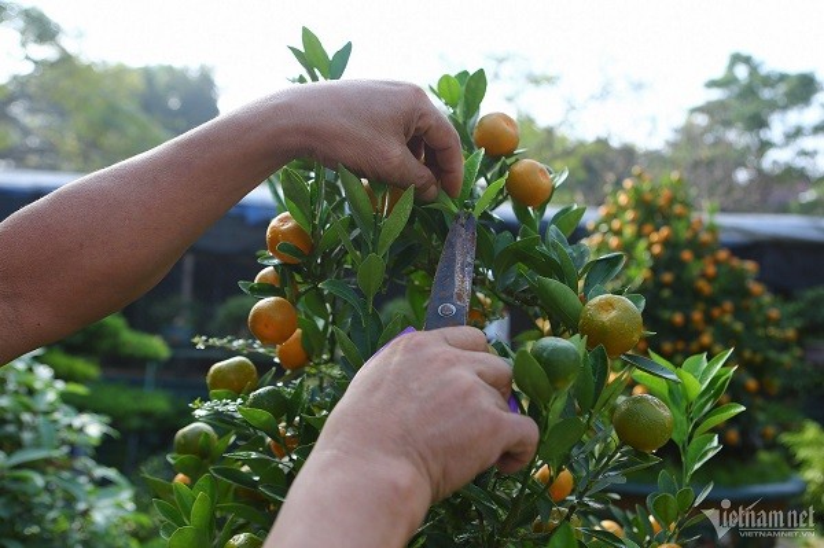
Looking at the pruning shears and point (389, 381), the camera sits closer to point (389, 381).
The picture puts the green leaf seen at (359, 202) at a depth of 0.710 metres.
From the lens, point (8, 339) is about 0.774 metres away.
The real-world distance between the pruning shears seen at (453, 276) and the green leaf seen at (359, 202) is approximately 0.072 metres.
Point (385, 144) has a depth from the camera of 0.714 metres.
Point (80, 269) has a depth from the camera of 0.756 metres.
